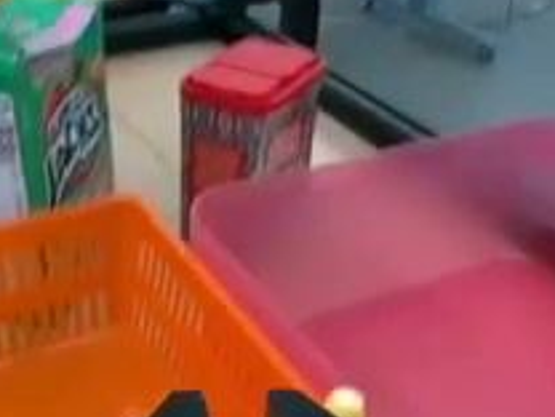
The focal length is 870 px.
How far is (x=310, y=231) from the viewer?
352mm

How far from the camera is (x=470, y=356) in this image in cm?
35.7

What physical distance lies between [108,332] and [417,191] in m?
0.143

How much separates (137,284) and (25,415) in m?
0.068

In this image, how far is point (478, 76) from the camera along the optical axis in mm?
2813

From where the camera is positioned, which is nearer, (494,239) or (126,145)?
(494,239)

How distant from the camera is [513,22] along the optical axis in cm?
325.3

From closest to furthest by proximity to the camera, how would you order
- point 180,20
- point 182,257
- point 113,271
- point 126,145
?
point 182,257 < point 113,271 < point 126,145 < point 180,20

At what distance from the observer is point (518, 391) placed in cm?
34.0

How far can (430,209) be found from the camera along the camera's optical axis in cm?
38.5

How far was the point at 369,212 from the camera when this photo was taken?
36.6 centimetres

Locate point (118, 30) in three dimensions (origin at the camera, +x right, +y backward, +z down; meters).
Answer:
(-0.115, -0.616, -0.126)

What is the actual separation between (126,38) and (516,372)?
38.4 centimetres

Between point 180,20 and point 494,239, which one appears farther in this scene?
point 180,20

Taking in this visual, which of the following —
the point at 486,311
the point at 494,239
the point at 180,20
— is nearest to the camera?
the point at 486,311

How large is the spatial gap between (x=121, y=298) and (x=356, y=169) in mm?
107

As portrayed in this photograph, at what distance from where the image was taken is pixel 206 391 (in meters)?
0.294

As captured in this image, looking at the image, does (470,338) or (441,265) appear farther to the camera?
(441,265)

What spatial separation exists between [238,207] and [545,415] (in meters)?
0.136

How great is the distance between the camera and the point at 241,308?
276 millimetres

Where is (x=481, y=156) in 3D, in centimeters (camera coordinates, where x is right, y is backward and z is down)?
(8.5, -39.0, -2.1)

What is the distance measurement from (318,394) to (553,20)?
3269 millimetres

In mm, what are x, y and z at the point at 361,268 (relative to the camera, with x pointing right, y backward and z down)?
(34, -375, 26)
